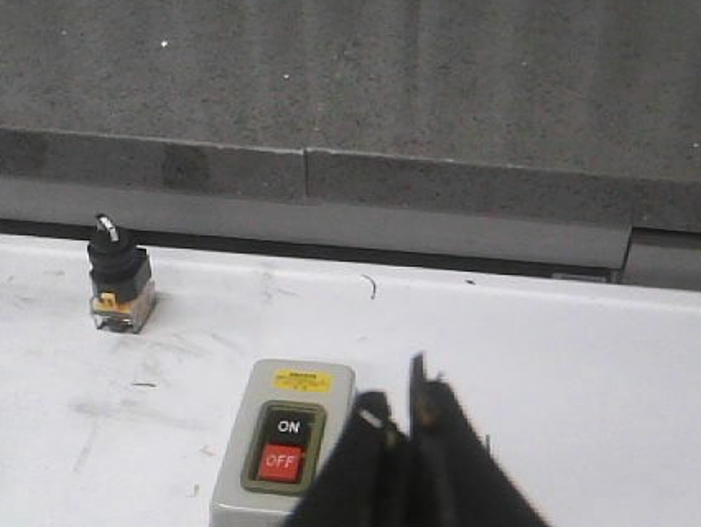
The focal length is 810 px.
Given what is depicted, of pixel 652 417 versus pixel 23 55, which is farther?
pixel 23 55

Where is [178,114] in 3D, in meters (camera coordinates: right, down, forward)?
(-0.119, -0.103, 0.564)

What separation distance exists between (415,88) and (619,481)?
0.313 m

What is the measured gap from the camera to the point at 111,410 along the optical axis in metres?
0.477

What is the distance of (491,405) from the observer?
0.479m

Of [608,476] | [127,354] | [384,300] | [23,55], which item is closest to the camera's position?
[608,476]

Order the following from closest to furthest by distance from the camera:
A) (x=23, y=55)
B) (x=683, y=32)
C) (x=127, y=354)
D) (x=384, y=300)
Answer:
(x=127, y=354)
(x=384, y=300)
(x=23, y=55)
(x=683, y=32)

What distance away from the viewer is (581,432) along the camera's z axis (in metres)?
0.463

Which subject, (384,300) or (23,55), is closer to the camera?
(384,300)

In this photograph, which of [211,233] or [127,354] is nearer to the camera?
[127,354]

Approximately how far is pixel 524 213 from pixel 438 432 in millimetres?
451

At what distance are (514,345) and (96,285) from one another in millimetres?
263

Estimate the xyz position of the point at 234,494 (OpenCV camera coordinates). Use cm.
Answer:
(-5.2, 10.3, 37.3)

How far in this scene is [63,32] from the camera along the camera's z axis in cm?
67.3

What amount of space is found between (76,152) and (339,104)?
181 mm

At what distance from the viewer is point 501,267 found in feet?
1.909

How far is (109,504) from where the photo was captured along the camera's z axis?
1.402ft

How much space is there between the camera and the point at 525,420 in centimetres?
47.0

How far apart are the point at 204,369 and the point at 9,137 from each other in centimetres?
20.8

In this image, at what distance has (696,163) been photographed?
1.688 ft

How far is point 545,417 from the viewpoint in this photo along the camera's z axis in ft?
1.548

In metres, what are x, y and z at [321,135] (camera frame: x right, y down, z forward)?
(-0.019, -0.085, 0.541)

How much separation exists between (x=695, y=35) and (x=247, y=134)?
16.17 inches
